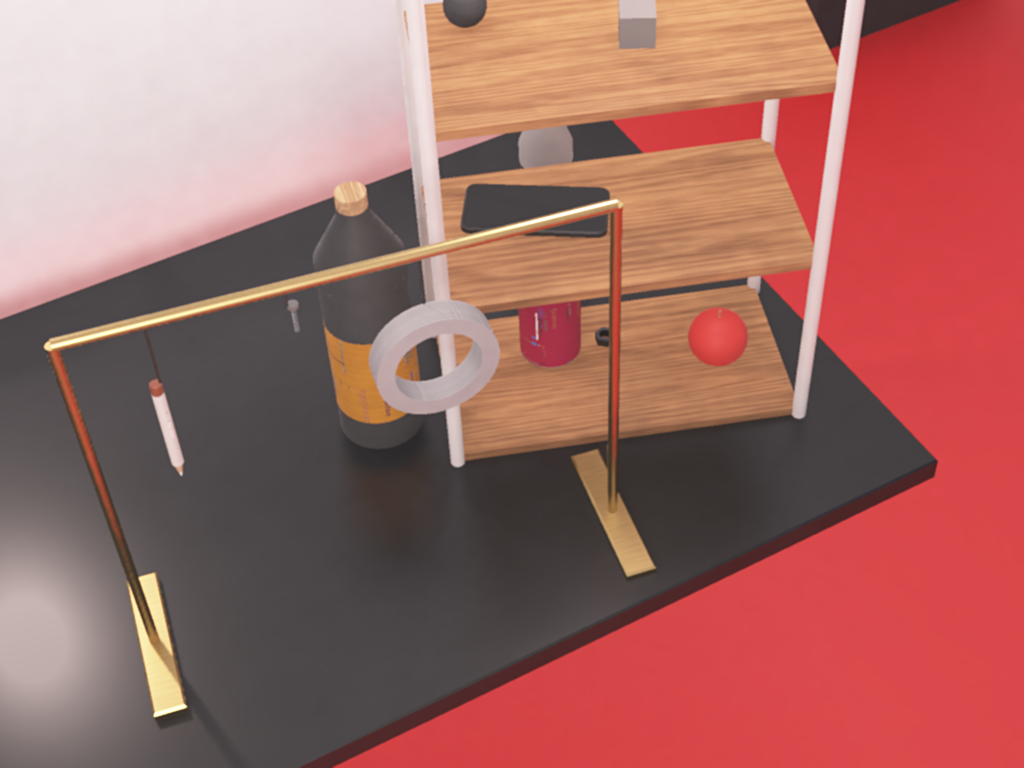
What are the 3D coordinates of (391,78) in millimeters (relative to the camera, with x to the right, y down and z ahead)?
(-148, -376, 1999)

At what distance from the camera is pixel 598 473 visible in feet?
5.381

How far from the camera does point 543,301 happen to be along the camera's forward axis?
5.003 feet

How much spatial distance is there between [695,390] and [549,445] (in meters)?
0.169

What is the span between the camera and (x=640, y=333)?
1.775m

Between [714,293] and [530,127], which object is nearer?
[530,127]

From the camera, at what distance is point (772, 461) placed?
5.440 feet

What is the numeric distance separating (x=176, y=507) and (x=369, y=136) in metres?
0.611

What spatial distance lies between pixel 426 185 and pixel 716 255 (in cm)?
31.4

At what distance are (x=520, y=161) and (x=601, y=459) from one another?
37.1cm

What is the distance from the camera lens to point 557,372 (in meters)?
1.740

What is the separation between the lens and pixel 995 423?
2.567m

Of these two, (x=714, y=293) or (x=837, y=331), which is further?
(x=837, y=331)

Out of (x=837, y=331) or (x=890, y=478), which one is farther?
(x=837, y=331)

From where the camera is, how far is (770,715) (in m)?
2.225

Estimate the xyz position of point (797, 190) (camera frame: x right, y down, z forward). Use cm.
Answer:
(52.1, -35.3, 296.4)

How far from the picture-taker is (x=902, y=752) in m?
2.180
